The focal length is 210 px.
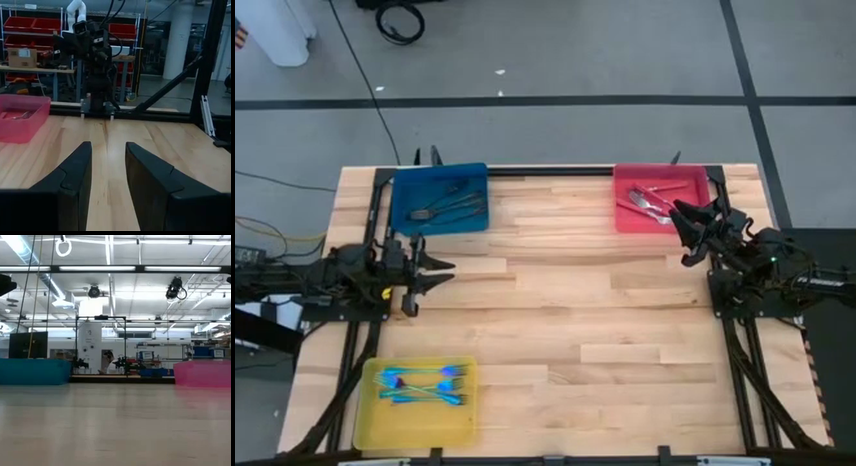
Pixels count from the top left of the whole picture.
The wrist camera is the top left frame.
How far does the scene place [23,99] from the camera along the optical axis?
72.4cm

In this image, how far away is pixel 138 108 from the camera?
77.4cm

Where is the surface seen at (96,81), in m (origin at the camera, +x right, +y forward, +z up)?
(-0.066, 0.709, 0.115)

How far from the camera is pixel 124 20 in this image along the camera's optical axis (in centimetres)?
387.0

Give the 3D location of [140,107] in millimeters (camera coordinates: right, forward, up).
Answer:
(90, 771, 29)

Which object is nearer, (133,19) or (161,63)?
(133,19)

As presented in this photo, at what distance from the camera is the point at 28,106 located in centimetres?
72.9

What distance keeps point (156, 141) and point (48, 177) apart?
565 millimetres

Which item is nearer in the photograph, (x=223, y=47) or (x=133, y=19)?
(x=133, y=19)

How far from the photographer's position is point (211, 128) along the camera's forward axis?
0.711m

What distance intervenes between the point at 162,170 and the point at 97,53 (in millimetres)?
573

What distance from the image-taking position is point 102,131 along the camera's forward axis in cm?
64.5

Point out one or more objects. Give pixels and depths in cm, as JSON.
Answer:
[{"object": "cardboard box", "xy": [21, 58], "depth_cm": 253.3}]

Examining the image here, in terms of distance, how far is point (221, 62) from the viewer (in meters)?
4.889

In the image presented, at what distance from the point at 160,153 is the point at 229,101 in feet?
14.259

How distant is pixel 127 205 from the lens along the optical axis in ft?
1.148

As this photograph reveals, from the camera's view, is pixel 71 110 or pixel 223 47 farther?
pixel 223 47

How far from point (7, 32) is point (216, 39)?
3.855 metres
